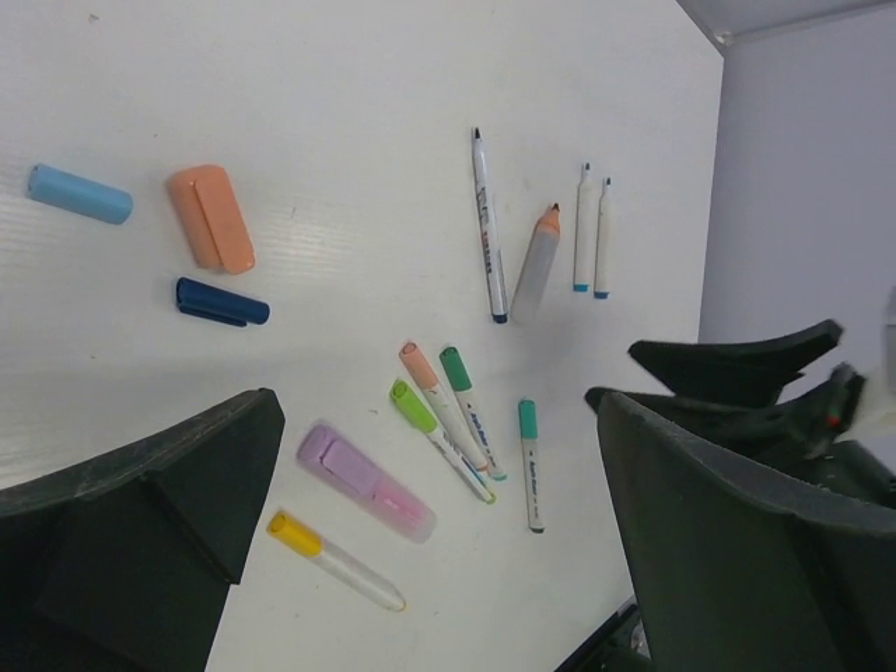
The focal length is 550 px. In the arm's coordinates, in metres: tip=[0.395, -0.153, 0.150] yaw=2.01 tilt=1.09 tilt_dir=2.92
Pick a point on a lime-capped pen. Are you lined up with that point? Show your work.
Lime-capped pen: at (402, 395)
Going straight down, the gripper lands at: (203, 351)
Offset right in the image: about 0.115 m
Offset up in the image: about -0.037 m
Image right, in the arm's axes = (cos(yaw), sin(yaw)) = (cos(2.01), sin(2.01)) = (-0.425, 0.905)
Image up, in the arm's axes = (-sin(yaw), cos(yaw)) = (-0.905, -0.425)
Move = offset right * image right + offset up * image up = 0.115 * (-0.425, 0.905) + (-0.037) * (-0.905, -0.425) = (-0.015, 0.120) m
New position = tip + move = (0.395, -0.153) + (-0.015, 0.120) = (0.380, -0.033) m
Distance to move = sqrt((-0.015)^2 + 0.120^2) = 0.121 m
Lined up (within 0.02 m)? 0.121 >= 0.02, so no
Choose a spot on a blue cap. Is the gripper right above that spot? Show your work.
Blue cap: at (198, 300)
Going straight down, the gripper lands at: (203, 351)
Offset right in the image: about -0.005 m
Offset up in the image: about 0.024 m
Image right, in the arm's axes = (cos(yaw), sin(yaw)) = (cos(2.01), sin(2.01)) = (-0.425, 0.905)
Image up, in the arm's axes = (-sin(yaw), cos(yaw)) = (-0.905, -0.425)
Move = offset right * image right + offset up * image up = -0.005 * (-0.425, 0.905) + 0.024 * (-0.905, -0.425) = (-0.020, -0.015) m
New position = tip + move = (0.395, -0.153) + (-0.020, -0.015) = (0.375, -0.168) m
Distance to move = sqrt((-0.020)^2 + (-0.015)^2) = 0.025 m
Lined up (within 0.02 m)? 0.025 >= 0.02, so no
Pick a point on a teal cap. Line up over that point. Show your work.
Teal cap: at (452, 364)
Going straight down, the gripper lands at: (203, 351)
Offset right in the image: about 0.162 m
Offset up in the image: about -0.024 m
Image right, in the arm's axes = (cos(yaw), sin(yaw)) = (cos(2.01), sin(2.01)) = (-0.425, 0.905)
Image up, in the arm's axes = (-sin(yaw), cos(yaw)) = (-0.905, -0.425)
Move = offset right * image right + offset up * image up = 0.162 * (-0.425, 0.905) + (-0.024) * (-0.905, -0.425) = (-0.047, 0.157) m
New position = tip + move = (0.395, -0.153) + (-0.047, 0.157) = (0.348, 0.004) m
Distance to move = sqrt((-0.047)^2 + 0.157^2) = 0.164 m
Lined up to begin with (within 0.02 m)? 0.164 >= 0.02, so no
